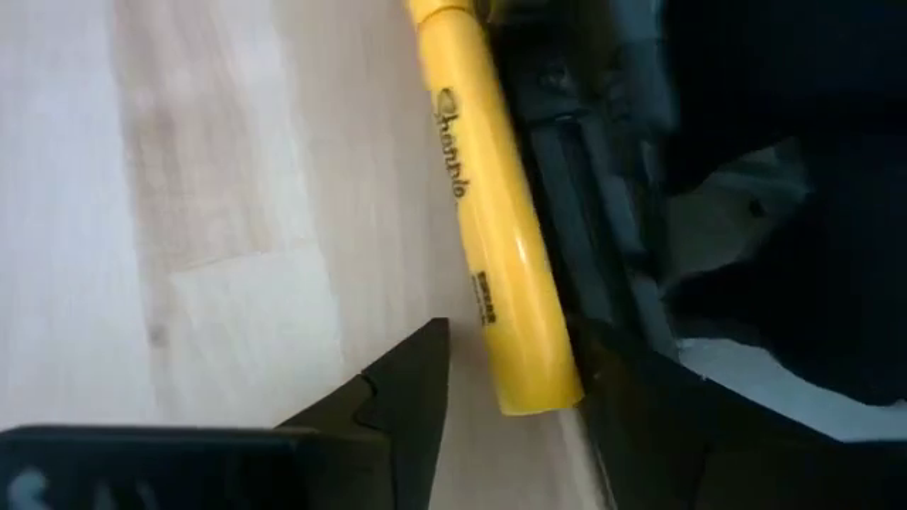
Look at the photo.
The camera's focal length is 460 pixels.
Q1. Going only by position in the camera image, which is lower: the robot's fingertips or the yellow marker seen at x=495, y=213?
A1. In the camera image, the robot's fingertips appear lower than the yellow marker seen at x=495, y=213.

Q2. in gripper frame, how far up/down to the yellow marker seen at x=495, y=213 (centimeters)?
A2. Move 3 cm up.

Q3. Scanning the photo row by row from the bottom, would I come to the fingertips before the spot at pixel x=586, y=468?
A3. No.

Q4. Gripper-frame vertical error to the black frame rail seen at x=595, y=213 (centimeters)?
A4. Move the gripper 3 cm up.

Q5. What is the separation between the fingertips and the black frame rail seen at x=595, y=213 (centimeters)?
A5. Close to 4 cm.

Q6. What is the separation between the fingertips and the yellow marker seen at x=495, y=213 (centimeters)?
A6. Close to 3 cm.

